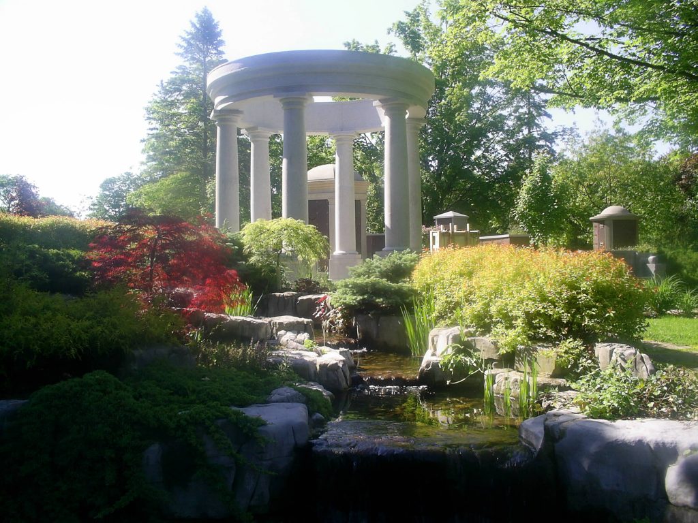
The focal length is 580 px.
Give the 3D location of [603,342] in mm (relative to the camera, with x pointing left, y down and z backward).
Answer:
(-3554, 1137, -8148)

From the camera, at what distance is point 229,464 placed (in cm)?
559

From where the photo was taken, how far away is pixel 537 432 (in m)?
6.01

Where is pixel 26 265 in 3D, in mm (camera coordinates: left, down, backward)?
(5931, 69, -10727)

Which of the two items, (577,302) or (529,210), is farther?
(529,210)

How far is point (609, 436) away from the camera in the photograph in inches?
215

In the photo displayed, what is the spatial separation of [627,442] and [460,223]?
1575 centimetres

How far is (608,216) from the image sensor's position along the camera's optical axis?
23.3 m

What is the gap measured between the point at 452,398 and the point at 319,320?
6.15 metres

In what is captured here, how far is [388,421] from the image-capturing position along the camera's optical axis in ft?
24.1

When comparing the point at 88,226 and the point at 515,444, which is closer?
the point at 515,444

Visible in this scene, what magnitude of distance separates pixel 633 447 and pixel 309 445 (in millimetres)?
3131

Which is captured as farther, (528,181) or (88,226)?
(528,181)

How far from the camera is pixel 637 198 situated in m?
31.1

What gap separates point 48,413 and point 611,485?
5264mm

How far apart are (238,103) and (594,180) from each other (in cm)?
2341

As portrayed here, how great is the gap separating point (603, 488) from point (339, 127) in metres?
17.9

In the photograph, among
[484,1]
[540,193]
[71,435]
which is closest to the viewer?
[71,435]

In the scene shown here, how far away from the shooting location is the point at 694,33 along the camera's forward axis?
11.6 meters

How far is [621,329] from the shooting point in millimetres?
8602

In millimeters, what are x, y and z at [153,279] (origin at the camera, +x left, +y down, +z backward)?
(2917, 270, -8719)

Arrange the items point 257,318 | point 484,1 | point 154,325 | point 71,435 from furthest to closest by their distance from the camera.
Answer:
point 484,1 > point 257,318 > point 154,325 > point 71,435

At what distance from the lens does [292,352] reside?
30.7 ft
